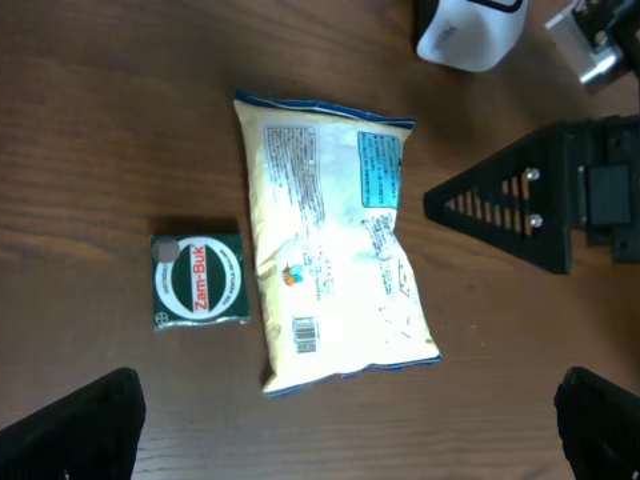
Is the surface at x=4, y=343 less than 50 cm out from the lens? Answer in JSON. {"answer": true}
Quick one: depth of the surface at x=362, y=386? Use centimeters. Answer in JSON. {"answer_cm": 34.4}
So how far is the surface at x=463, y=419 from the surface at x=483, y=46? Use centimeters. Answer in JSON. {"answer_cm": 33.6}
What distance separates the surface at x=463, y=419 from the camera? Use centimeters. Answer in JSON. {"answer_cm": 36.5}
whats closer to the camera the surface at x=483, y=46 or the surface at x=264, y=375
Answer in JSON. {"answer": "surface at x=264, y=375"}
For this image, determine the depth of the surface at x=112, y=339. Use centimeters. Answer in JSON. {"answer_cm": 30.0}
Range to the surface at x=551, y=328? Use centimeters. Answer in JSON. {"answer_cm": 40.7}
